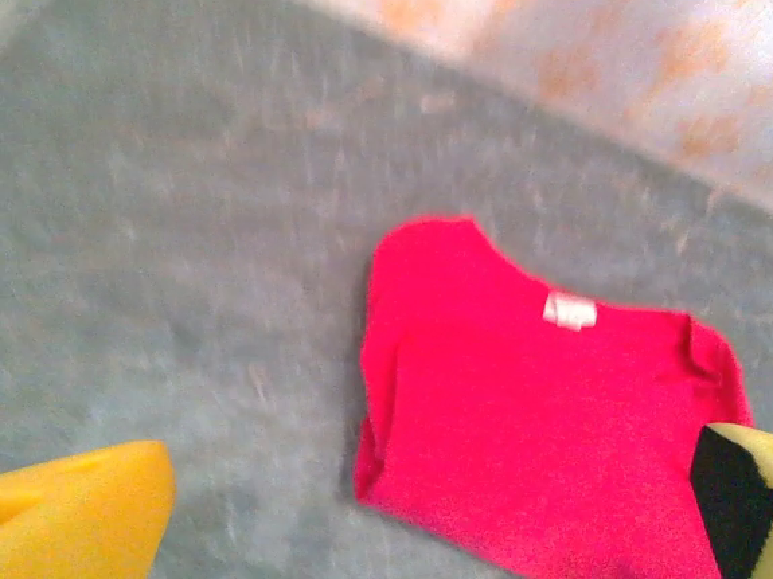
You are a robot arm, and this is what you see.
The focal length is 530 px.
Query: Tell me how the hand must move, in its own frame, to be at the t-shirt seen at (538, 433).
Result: 2.3 in right; 5.5 in down; 5.9 in forward
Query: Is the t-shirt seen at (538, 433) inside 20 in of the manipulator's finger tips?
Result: yes
